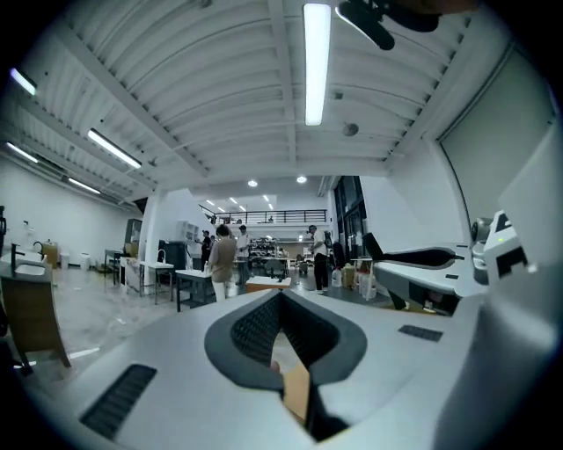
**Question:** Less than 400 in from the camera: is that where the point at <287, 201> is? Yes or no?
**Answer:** yes

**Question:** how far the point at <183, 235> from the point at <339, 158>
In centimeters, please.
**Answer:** ~506.6 cm

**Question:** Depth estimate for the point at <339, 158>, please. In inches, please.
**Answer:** ~91.6 in

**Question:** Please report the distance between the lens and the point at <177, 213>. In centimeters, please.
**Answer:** ~370.1 cm

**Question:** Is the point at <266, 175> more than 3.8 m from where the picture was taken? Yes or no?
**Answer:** no

